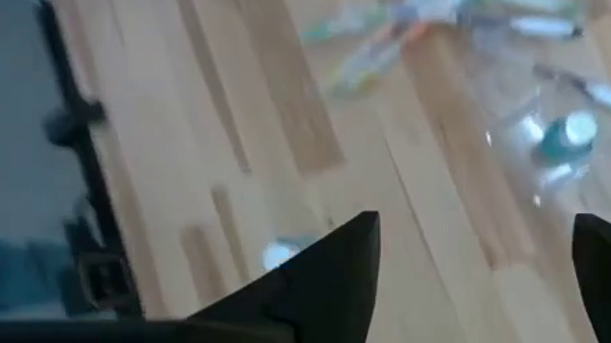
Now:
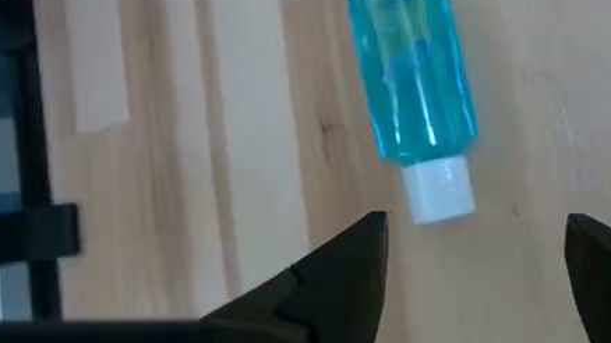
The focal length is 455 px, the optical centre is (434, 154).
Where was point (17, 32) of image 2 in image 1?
[132, 313]
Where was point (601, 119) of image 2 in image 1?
[431, 299]
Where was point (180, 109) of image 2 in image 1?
hidden
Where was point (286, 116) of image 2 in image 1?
hidden
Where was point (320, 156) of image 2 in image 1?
hidden
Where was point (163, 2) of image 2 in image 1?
[223, 283]
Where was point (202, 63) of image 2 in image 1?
hidden
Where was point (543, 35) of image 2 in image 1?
[403, 271]
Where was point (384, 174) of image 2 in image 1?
hidden
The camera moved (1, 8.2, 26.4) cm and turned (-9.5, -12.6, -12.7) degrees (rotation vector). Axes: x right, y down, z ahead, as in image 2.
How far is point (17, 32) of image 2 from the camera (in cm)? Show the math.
Same point in image 1: (132, 313)
Lens distortion: small
With the camera's turn undone = (132, 313) rotated by (9.5, 12.6, 12.7) degrees = (250, 170)
Shift in x = 250 - 17 = 233 px
Pixels from centre = 250 - 434 = -184 px
Depth = (focal length * move right - pixels from centre * move ahead) / shift = (455 * 1 - (-184) * 26.4) / 233 = (455 - (-4857.6)) / 233 = 5312.6 / 233 = 22.8 cm
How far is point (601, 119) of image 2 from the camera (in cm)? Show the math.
Same point in image 1: (431, 299)
Lens distortion: small
With the camera's turn undone = (431, 299) rotated by (9.5, 12.6, 12.7) degrees = (507, 228)
Shift in y = 228 - 119 = 109 px
Pixels from centre = 228 - 154 = 74 px
Depth = (focal length * move down - pixels from centre * move ahead) / shift = (455 * 8.2 - 74 * 26.4) / 109 = (3731 - 1953.6) / 109 = 1777.4 / 109 = 16.3 cm
